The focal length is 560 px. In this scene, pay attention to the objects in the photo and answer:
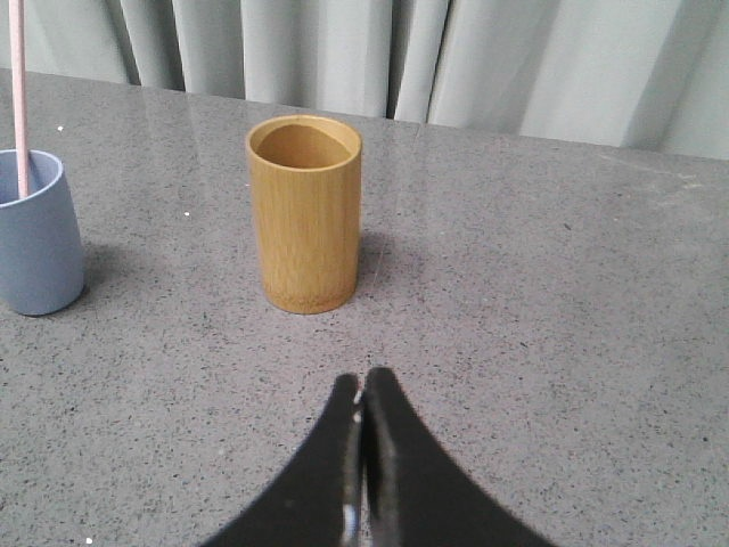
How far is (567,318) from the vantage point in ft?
1.456

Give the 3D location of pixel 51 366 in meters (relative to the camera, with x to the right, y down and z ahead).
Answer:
(-0.210, 0.072, 0.385)

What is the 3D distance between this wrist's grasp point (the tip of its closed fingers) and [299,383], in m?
0.274

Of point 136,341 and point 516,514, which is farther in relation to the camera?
point 136,341

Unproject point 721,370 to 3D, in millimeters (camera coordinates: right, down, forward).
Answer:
(260, 80, 408)

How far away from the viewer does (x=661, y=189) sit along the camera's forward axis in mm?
603

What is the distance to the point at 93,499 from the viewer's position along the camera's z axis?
0.314 m

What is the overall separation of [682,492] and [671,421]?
0.172 ft

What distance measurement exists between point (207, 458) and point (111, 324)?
0.143 m

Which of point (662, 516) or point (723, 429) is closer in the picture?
point (662, 516)

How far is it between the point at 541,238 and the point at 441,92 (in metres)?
0.253

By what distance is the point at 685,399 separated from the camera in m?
0.387

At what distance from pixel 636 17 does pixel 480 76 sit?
0.169 meters

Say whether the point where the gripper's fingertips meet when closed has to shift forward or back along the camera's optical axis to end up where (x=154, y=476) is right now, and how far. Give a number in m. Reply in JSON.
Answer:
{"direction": "forward", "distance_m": 0.210}

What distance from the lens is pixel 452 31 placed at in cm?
63.9

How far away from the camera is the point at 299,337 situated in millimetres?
414

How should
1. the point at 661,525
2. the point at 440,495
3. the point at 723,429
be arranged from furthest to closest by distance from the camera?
the point at 723,429
the point at 661,525
the point at 440,495

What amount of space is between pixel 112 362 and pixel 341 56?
1.521 ft

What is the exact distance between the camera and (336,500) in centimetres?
7.0

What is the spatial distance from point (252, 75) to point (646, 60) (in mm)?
462

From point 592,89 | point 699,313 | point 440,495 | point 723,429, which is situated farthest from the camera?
point 592,89

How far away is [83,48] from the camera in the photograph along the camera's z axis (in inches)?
29.00

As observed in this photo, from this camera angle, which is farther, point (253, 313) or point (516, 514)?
point (253, 313)

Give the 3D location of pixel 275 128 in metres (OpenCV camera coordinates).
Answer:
(-0.062, -0.096, 0.407)

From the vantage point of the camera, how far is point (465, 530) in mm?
62

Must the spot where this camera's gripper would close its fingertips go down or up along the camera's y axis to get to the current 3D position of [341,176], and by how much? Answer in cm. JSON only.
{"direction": "up", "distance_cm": 8.7}

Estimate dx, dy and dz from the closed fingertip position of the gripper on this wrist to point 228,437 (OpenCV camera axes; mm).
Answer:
(-85, 77, 232)
